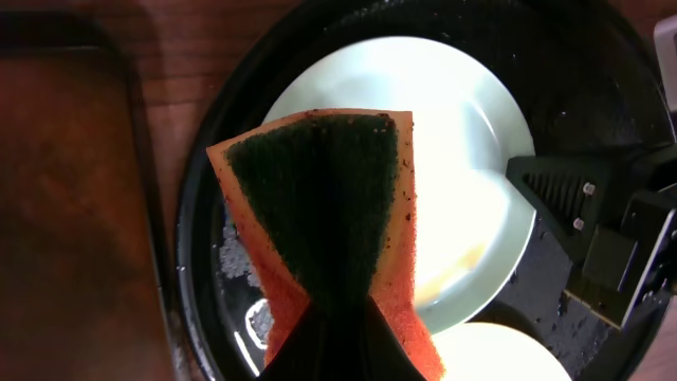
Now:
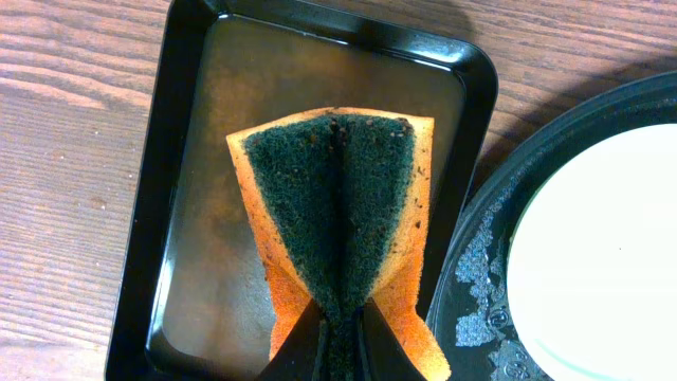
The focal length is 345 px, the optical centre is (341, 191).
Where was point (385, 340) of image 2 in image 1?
on the gripper
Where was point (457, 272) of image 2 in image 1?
[222, 269]
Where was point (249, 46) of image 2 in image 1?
out of view
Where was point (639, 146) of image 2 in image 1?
[345, 66]
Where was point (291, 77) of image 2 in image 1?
out of view
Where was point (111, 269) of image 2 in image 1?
out of view
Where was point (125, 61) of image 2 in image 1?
out of view
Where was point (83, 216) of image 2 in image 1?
out of view
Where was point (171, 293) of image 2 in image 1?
out of view
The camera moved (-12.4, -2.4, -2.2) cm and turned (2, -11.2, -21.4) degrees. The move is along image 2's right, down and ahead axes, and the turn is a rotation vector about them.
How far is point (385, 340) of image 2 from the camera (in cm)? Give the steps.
In image 1: it moves with the camera, so can't triangulate
Estimated depth ~ 6.8 cm
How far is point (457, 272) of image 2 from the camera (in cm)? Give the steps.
In image 1: (222, 269)
Lens distortion: small
Corrected for the turn = (222, 269) rotated by (-2, 11.2, 21.4) degrees = (271, 242)
Shift in x = 271 - 457 = -186 px
Pixels from centre = 271 - 341 = -70 px
Depth = (focal length * move right - pixels from centre * move ahead) / shift = (345 * (-12.4) - (-70) * (-2.2)) / (-186) = (-4278 - 154) / (-186) = -4432 / (-186) = 23.8 cm
